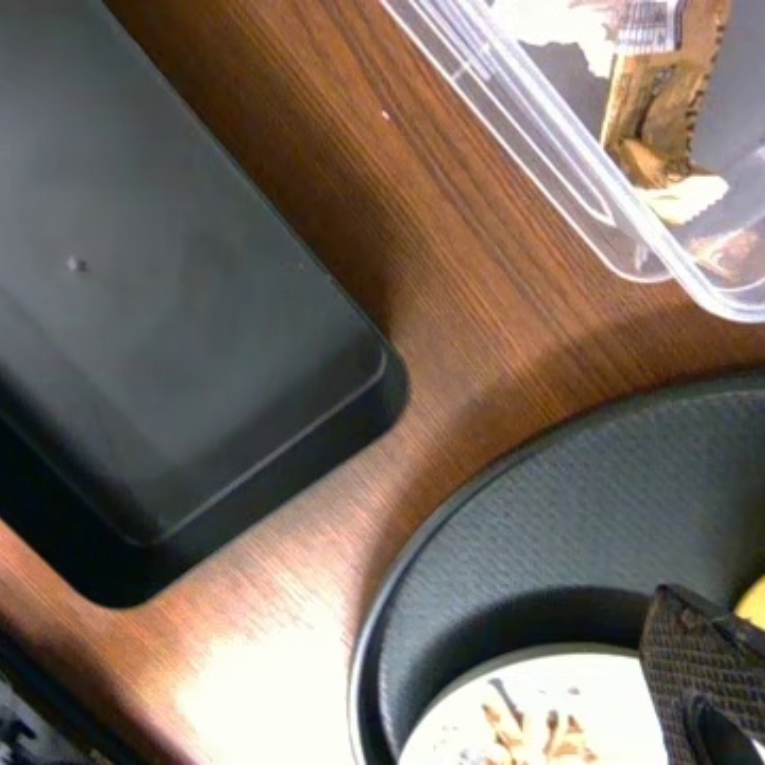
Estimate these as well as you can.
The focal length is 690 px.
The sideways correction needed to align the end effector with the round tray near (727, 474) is 0.185 metres right.
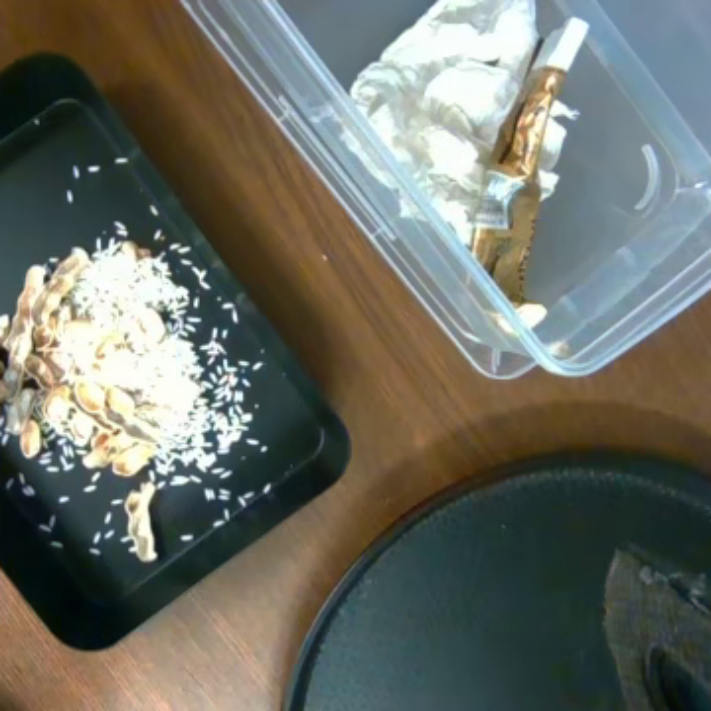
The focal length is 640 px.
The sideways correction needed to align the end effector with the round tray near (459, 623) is 0.098 metres right.
